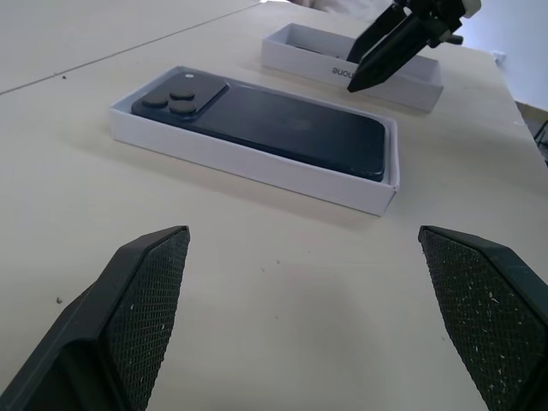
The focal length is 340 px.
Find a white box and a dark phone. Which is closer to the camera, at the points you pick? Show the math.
White box: pixel (368, 196), depth ≈ 18.4 cm
Dark phone: pixel (208, 104), depth ≈ 21.2 cm
Depths: 18.4 < 21.2
Closer to the camera: white box
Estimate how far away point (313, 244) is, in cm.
17.1
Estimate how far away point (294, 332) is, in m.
0.13
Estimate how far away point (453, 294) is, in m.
0.08
